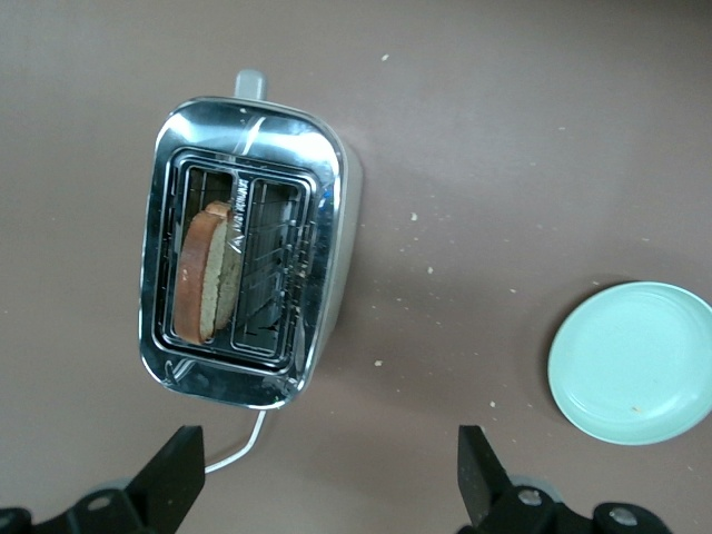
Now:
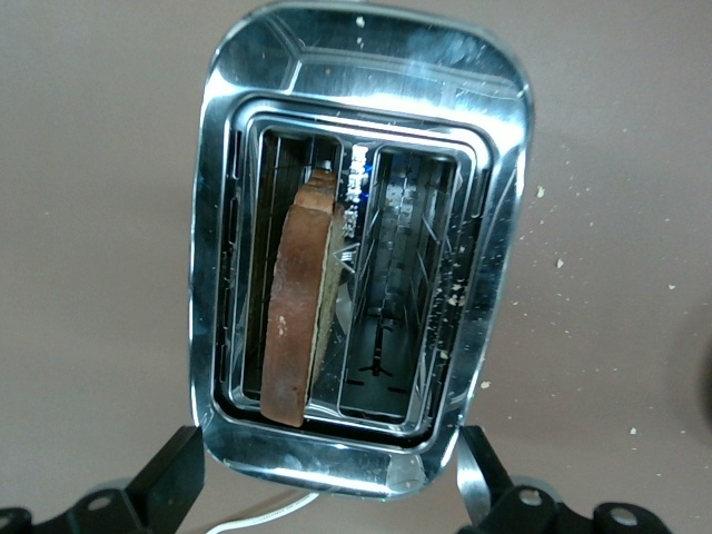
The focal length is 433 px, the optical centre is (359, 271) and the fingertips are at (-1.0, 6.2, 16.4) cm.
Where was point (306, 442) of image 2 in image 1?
[210, 365]
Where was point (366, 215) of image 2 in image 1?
[247, 219]
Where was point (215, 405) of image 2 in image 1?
[154, 338]
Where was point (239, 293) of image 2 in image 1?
[172, 265]
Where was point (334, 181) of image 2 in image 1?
[230, 199]
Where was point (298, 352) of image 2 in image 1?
[194, 291]
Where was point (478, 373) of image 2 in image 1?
[321, 322]
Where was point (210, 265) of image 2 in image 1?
[155, 246]
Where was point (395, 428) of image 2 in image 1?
[267, 358]
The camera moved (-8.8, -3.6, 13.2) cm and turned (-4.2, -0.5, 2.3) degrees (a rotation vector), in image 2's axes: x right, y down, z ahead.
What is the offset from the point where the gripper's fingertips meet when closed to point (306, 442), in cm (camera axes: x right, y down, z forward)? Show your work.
In image 1: (210, 365)
Lens distortion: small
With the camera's turn undone = (210, 365) rotated by (4.2, 0.5, -2.3) degrees = (219, 338)
Disparity in y = 338 - 442 = -104 px
Pixels from centre = 338 - 271 = 67 px
Depth = (focal length * move down - pixels from centre * move ahead) / disparity = (433 * (-3.6) - 67 * 13.2) / (-104) = (-1558.8 - 884.4) / (-104) = -2443.2 / (-104) = 23.5 cm
Right of the camera = (x - centre x) * depth / focal length = (306 - 359) * 23.5 / 433 = -2.9 cm
Down from the camera = (y - centre y) * depth / focal length = (442 - 271) * 23.5 / 433 = 9.3 cm
Offset = (right, down, depth) - fingertips = (-2.9, 9.3, 23.5) - (-1.0, 6.2, 16.4) = (-1.9, 3.1, 7.1) cm
Between the fingers? no
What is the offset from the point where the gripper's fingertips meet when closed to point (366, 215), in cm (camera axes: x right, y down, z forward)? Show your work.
In image 1: (247, 219)
Lens distortion: small
With the camera's turn undone = (247, 219) rotated by (4.2, 0.5, -2.3) degrees = (247, 191)
Disparity in x = 247 - 366 = -119 px
Pixels from centre = 247 - 359 = -112 px
Depth = (focal length * move right - pixels from centre * move ahead) / disparity = (433 * (-8.8) - (-112) * 13.2) / (-119) = (-3810.4 - (-1478.4)) / (-119) = -2332 / (-119) = 19.6 cm
Right of the camera = (x - centre x) * depth / focal length = (366 - 359) * 19.6 / 433 = 0.3 cm
Down from the camera = (y - centre y) * depth / focal length = (215 - 271) * 19.6 / 433 = -2.5 cm
Offset = (right, down, depth) - fingertips = (0.3, -2.5, 19.6) - (-1.0, 6.2, 16.4) = (1.3, -8.7, 3.2) cm
Between the fingers? no
